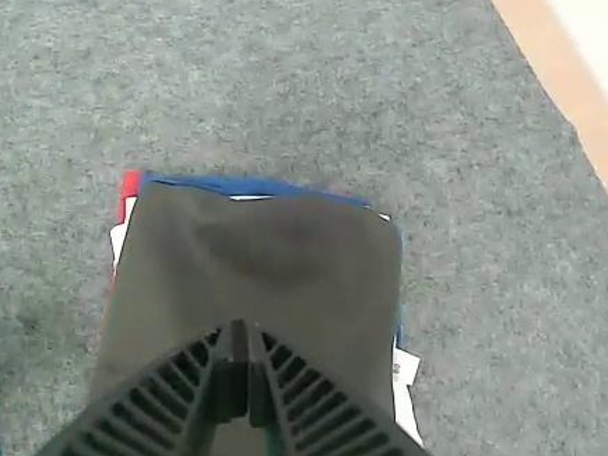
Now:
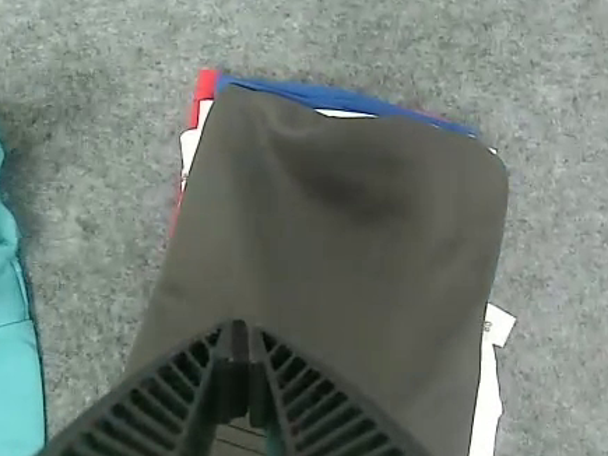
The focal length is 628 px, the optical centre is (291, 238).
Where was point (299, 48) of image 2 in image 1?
[214, 146]
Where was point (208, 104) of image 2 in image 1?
[133, 200]
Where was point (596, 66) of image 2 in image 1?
[472, 140]
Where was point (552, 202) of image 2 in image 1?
[452, 259]
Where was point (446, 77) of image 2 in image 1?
[345, 160]
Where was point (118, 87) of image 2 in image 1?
[51, 194]
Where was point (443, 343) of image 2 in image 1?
[360, 387]
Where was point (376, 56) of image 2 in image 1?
[283, 148]
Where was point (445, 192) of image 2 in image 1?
[346, 254]
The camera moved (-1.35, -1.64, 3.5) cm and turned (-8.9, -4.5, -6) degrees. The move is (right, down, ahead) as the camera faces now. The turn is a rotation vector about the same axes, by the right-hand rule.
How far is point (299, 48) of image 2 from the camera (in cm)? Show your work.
Match in image 1: (214, 146)
Lens distortion: small
Without the rotation = (214, 146) rotated by (8.9, 4.5, 6) degrees = (277, 39)
Shift in x = 277 - 299 = -22 px
Pixels from centre = 277 - 291 = -14 px
Depth = (focal length * move right - pixels from centre * move ahead) / shift = (628 * (-1.35) - (-14) * 3.5) / (-22) = (-847.8 - (-49)) / (-22) = -798.8 / (-22) = 36.3 cm
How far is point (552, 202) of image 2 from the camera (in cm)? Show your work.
Match in image 1: (452, 259)
Lens distortion: small
Without the rotation = (452, 259) rotated by (8.9, 4.5, 6) degrees = (509, 180)
Shift in x = 509 - 552 = -43 px
Pixels from centre = 509 - 291 = 218 px
Depth = (focal length * move right - pixels from centre * move ahead) / shift = (628 * (-1.35) - 218 * 3.5) / (-43) = (-847.8 - 763) / (-43) = -1610.8 / (-43) = 37.5 cm
